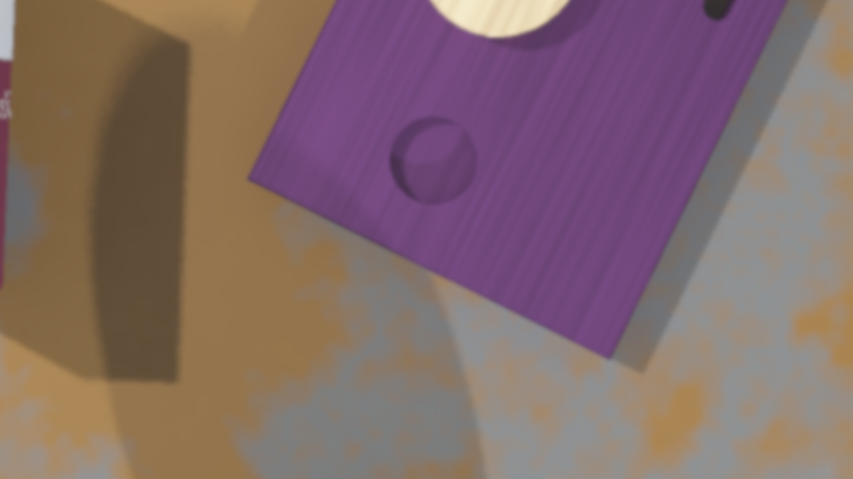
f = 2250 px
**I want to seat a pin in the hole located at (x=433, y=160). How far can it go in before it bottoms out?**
approx. 0.3 cm

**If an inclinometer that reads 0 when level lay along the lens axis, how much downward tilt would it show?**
approx. 86 deg

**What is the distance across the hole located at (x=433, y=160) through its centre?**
approx. 1.4 cm

